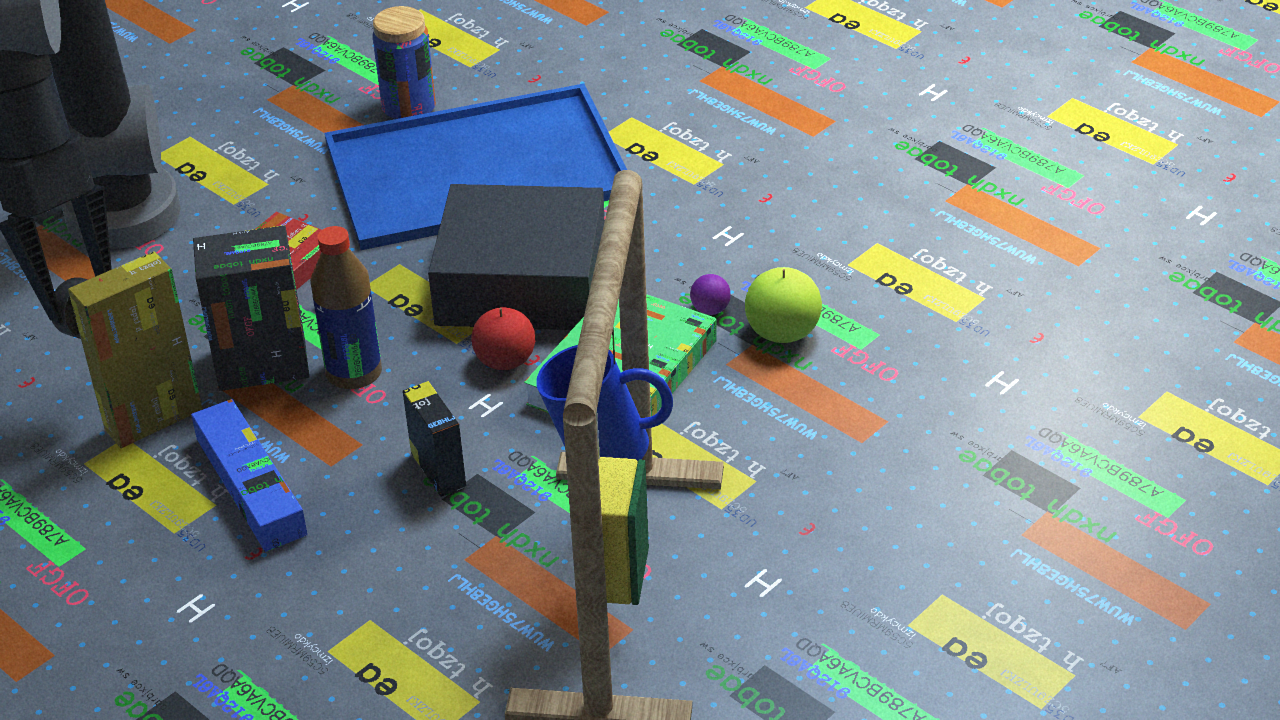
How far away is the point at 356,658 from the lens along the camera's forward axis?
76.96 inches

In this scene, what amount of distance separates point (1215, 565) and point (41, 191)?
3.749 feet

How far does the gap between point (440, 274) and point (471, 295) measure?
0.04 metres

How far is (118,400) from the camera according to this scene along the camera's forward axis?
7.013 feet

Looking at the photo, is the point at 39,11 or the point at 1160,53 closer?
the point at 39,11

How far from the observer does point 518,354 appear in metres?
2.21

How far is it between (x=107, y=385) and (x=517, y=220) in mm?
467

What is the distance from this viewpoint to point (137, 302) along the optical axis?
208.8 centimetres

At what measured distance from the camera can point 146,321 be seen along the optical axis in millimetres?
2107

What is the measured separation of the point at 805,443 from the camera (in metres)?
2.15

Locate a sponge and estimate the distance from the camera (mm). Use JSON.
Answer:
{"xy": [624, 527], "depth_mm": 1748}

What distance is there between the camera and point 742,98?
260.4 centimetres

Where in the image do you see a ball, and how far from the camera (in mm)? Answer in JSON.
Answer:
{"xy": [710, 294], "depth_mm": 2272}

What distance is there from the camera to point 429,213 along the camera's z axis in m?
2.45

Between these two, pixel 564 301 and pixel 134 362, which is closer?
pixel 134 362

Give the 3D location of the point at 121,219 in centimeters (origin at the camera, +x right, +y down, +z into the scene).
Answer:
(-57.0, -15.4, 240.2)

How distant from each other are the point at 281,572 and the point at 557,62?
881 mm

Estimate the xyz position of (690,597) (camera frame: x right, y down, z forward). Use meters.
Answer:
(0.046, 0.217, 1.998)
